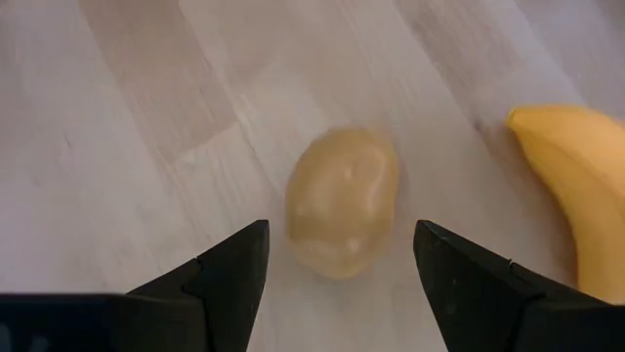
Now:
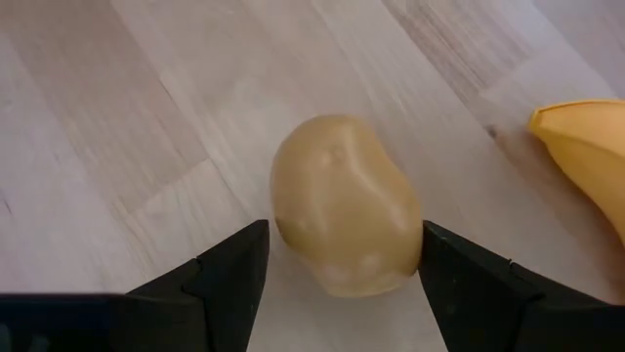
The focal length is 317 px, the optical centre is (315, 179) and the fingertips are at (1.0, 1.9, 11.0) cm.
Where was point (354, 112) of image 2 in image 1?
[363, 101]
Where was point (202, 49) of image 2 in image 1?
[242, 33]
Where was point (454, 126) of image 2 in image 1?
[445, 119]
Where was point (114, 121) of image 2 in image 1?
[162, 85]
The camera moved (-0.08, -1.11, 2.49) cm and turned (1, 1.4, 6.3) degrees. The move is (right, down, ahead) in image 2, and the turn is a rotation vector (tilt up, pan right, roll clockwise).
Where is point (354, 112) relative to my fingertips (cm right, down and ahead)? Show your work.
Match in image 1: (363, 101)
Lens distortion: small
Without the rotation = (363, 101) rotated by (-1, -1.4, -6.3) degrees = (346, 103)
Parallax in y = 103 − 112 = -9 px, too small to triangulate
Depth by eye ≈ 12.4 cm
Right of the camera = (x − centre x) × depth ÷ focal length = (354 − 315) × 12.4 ÷ 317 = 1.5 cm
Down from the camera = (y − centre y) × depth ÷ focal length = (112 − 179) × 12.4 ÷ 317 = -2.6 cm
From the fingertips = (right, down, depth) − fingertips = (1.5, -2.6, 12.4) − (1.0, 1.9, 11.0) = (0.5, -4.5, 1.4) cm
Between the fingers? no
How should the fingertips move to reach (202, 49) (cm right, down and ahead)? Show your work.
Match in image 1: (242, 33)
Lens distortion: small
Without the rotation = (242, 33) rotated by (-1, -1.4, -6.3) degrees = (219, 48)
Parallax in x = 219 − 202 = 17 px
Pixels from centre = 219 − 315 = -96 px
Depth = (focal length × move right − pixels from centre × move ahead) ÷ parallax = (317 × (-0.08) − (-96) × 2.49) ÷ 17 = (-25.36 − (-239.04)) ÷ 17 = 213.68 ÷ 17 = 12.6 cm
Right of the camera = (x − centre x) × depth ÷ focal length = (202 − 315) × 12.6 ÷ 317 = -4.5 cm
Down from the camera = (y − centre y) × depth ÷ focal length = (49 − 179) × 12.6 ÷ 317 = -5.2 cm
From the fingertips = (right, down, depth) − fingertips = (-4.5, -5.2, 12.6) − (1.0, 1.9, 11.0) = (-5.5, -7.1, 1.6) cm
Between the fingers? no
